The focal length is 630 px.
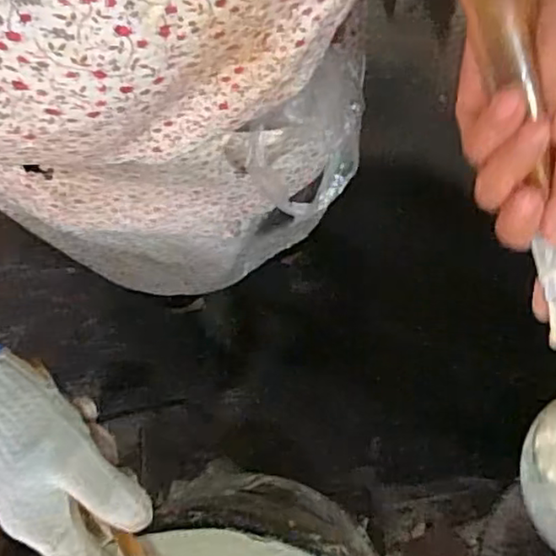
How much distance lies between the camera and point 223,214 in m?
0.536

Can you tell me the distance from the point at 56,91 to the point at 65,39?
0.086 ft

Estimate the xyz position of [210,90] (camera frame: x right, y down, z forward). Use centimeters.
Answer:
(-3.3, -9.4, 32.1)

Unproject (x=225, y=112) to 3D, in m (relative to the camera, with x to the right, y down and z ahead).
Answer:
(-0.027, -0.088, 0.340)

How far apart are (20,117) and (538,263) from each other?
9.86 inches

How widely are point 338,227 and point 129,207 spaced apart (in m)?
0.874

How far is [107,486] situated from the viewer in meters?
0.378

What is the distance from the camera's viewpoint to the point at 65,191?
49.6 cm

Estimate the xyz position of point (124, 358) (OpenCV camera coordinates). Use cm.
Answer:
(-30.4, 16.0, 130.1)

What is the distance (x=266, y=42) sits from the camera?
29.4 cm

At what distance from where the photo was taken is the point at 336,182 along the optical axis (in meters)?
0.382

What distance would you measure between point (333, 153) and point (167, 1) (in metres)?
0.166

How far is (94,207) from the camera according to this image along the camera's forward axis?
0.520 m

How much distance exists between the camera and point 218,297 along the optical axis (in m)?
1.346

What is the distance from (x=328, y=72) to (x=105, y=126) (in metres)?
0.158

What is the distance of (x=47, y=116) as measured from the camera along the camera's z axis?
0.268 m

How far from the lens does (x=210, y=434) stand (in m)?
1.304
